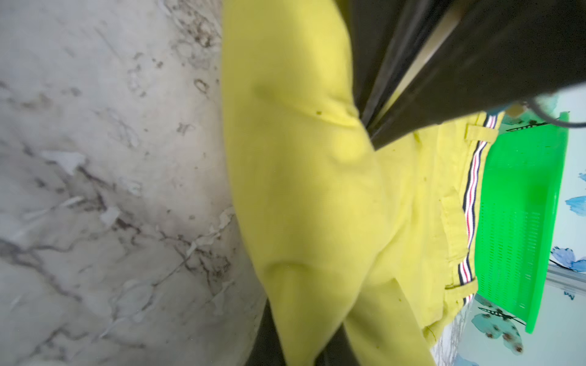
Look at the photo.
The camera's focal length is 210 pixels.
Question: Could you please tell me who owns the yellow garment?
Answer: I'm sorry, but I can't tell from the photo who owns the yellow garment.

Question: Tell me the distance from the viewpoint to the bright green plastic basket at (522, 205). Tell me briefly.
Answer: Estimated at 31.5 centimetres.

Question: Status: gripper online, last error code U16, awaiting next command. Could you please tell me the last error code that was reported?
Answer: U16

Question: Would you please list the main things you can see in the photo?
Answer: Yellow garment, green basket, marbled surface, black gripper parts

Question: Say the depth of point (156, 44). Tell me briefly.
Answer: Roughly 6.7 centimetres from the viewpoint.

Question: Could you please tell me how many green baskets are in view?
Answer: There is one green basket in view.

